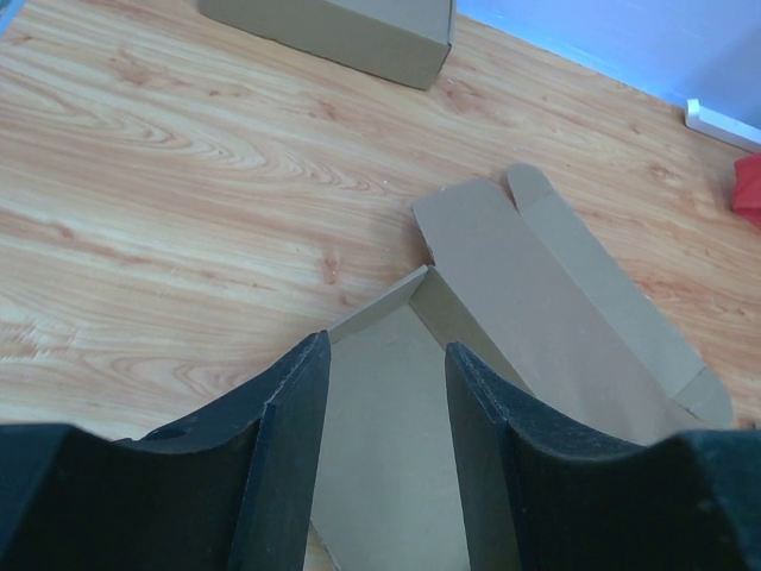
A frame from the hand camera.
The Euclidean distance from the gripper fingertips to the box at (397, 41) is 43.7 cm.
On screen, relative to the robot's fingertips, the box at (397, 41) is higher.
